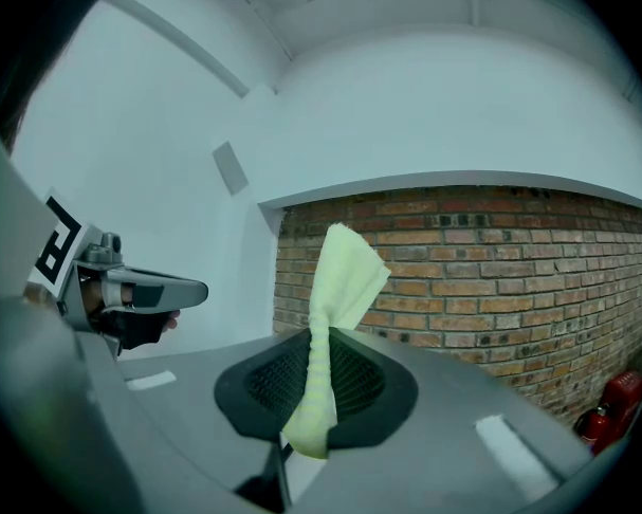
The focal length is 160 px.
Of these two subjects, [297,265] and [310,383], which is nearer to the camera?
[310,383]

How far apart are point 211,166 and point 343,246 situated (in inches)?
32.11

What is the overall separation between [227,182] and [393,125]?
75.5 centimetres

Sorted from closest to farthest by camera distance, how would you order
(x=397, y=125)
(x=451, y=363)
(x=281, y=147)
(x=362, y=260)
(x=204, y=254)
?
(x=451, y=363) → (x=362, y=260) → (x=397, y=125) → (x=204, y=254) → (x=281, y=147)

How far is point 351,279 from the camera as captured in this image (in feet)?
0.398

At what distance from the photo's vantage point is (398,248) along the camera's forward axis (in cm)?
53.5

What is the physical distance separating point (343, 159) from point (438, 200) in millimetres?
380

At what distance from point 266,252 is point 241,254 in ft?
0.432

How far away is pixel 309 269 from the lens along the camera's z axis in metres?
0.682

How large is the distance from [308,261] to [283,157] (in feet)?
1.598

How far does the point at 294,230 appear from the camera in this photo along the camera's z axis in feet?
2.456

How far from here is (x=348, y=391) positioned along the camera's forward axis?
0.079m

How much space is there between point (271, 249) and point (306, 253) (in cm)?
18.9

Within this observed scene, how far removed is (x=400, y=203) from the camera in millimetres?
548

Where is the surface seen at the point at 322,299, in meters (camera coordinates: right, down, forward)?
(0.001, 0.030, 0.111)

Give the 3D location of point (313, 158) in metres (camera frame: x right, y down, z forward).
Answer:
(-0.029, -0.386, 0.558)

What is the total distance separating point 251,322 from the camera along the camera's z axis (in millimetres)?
641

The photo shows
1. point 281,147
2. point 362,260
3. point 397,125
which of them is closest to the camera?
point 362,260

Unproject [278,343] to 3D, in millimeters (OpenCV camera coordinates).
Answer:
(-24, 48, 82)

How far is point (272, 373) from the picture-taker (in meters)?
0.064

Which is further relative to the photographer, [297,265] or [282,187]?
[297,265]

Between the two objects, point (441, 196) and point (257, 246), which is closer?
point (441, 196)

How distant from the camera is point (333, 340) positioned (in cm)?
9.5
